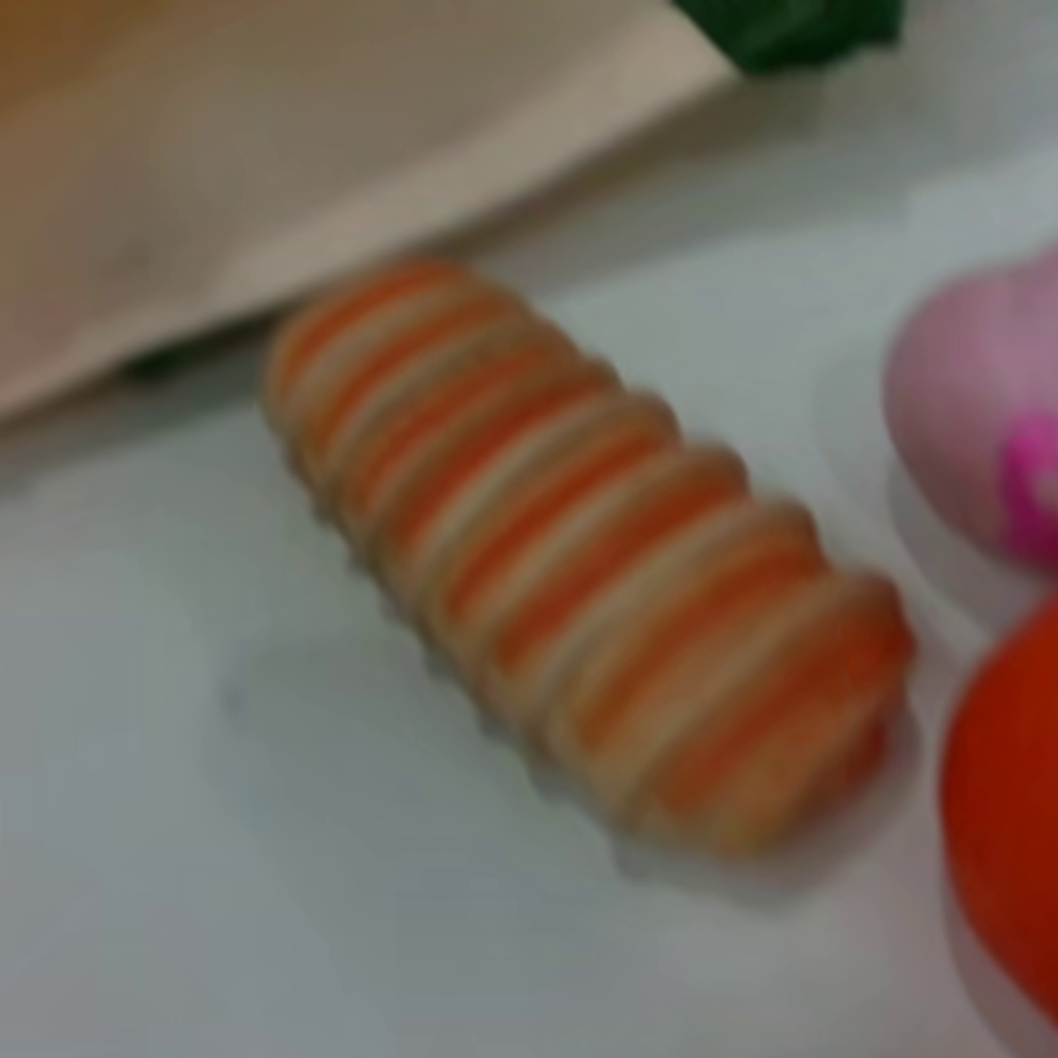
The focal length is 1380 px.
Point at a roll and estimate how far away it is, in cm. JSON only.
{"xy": [579, 618], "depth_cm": 23.0}
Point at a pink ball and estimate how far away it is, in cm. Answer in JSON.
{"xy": [1013, 433], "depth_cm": 22.9}
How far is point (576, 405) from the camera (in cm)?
25.3
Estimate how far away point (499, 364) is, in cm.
26.4
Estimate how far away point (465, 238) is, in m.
0.337
